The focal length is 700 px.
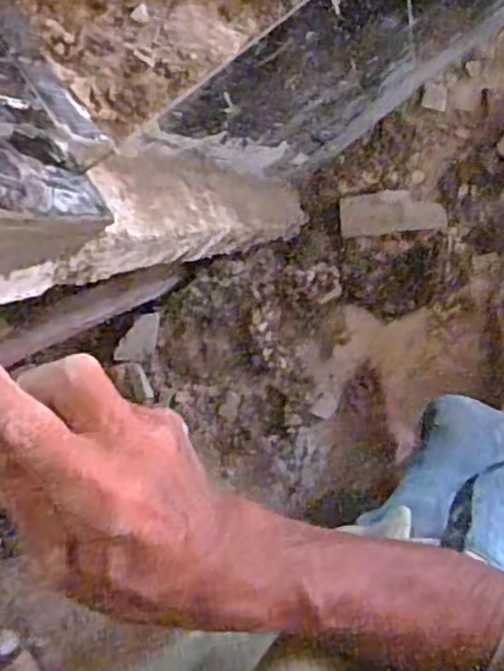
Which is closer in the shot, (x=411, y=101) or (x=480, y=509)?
(x=480, y=509)

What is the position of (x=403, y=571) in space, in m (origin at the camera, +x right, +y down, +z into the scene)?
(0.081, 0.121, 0.389)

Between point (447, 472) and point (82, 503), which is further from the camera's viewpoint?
point (447, 472)

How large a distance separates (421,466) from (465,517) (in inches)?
2.52

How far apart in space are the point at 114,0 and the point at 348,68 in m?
0.338

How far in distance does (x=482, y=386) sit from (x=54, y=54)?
0.916 m

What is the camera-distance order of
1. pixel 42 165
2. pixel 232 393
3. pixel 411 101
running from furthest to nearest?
pixel 232 393 > pixel 411 101 > pixel 42 165

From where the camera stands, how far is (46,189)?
0.443 m

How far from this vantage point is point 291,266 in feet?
4.283

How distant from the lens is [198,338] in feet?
4.467

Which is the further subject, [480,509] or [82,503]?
[480,509]

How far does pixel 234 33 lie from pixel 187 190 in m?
0.218

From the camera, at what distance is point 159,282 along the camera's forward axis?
4.400ft

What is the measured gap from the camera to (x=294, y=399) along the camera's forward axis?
4.428 ft

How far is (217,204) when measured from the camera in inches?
32.32

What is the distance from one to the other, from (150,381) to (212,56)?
0.891 metres

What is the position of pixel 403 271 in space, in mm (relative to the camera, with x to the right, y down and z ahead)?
(278, -117, 1264)

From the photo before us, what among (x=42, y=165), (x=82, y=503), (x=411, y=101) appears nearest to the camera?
(x=82, y=503)

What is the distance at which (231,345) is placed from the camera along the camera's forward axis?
1357mm

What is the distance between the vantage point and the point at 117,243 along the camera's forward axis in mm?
570

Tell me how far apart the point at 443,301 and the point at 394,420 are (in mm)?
228

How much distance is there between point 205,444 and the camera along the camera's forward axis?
4.471 feet

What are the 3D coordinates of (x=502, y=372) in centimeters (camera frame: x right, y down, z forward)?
(42.4, 6.4, 116.7)
